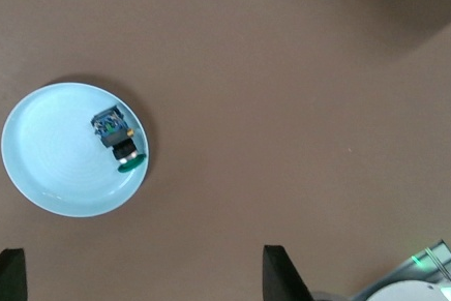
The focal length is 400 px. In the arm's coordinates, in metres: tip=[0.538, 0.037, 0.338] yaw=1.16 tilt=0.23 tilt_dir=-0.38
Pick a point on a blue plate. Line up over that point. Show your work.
Blue plate: pixel (60, 181)
Spot straight below the gripper: (160, 66)
Error right in the picture ≈ -0.138 m
Error up in the picture ≈ -0.152 m
Picture right, in the arm's axes = (cos(yaw), sin(yaw)) = (cos(1.16), sin(1.16)) = (0.399, 0.917)
Picture up, in the arm's axes = (-sin(yaw), cos(yaw)) = (-0.917, 0.399)
Move = error right * picture right + error up * picture up = -0.138 * (0.399, 0.917) + (-0.152) * (-0.917, 0.399) = (0.084, -0.187) m
New position = tip + move = (0.538, 0.037) + (0.084, -0.187) = (0.622, -0.150) m
Length of the move = sqrt(0.084^2 + (-0.187)^2) = 0.205 m
Already lined up (within 0.02 m)? 0.205 >= 0.02, so no
